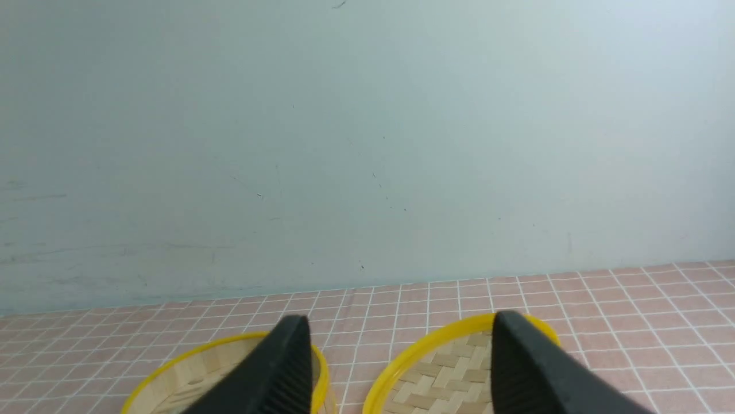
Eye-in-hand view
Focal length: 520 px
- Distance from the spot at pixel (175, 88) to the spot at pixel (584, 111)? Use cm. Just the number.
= 61.8
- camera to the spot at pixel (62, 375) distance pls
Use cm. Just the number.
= 79.1
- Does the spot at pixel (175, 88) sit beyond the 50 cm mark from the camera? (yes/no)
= Yes.
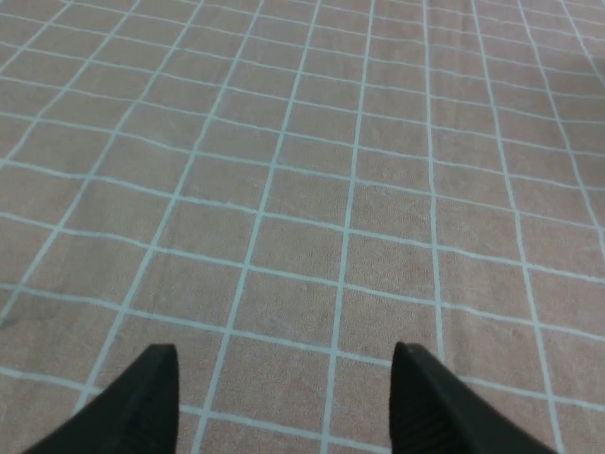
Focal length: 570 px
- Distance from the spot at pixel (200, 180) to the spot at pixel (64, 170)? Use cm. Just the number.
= 7.3
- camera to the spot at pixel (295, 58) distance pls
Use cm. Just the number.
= 42.7
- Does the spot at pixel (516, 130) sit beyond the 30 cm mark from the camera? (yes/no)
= Yes.
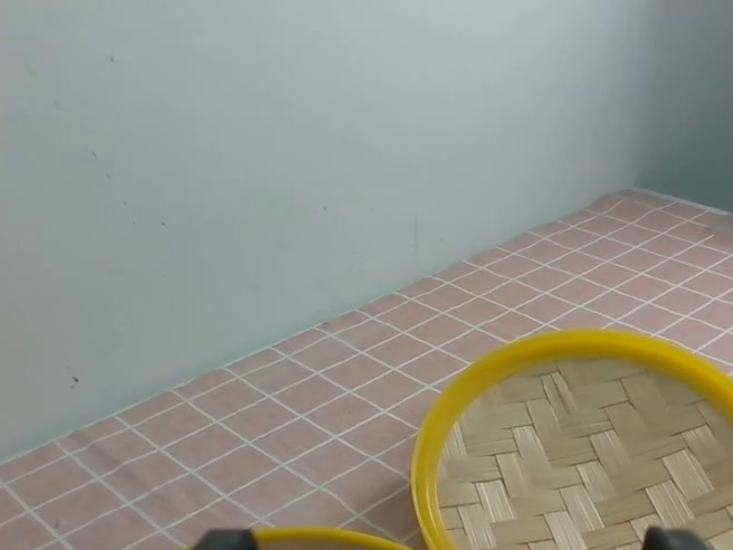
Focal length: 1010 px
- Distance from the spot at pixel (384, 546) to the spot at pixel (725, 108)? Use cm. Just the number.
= 85.7
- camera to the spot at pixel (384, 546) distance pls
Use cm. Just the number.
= 52.9
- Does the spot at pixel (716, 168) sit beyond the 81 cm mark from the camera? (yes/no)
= Yes.
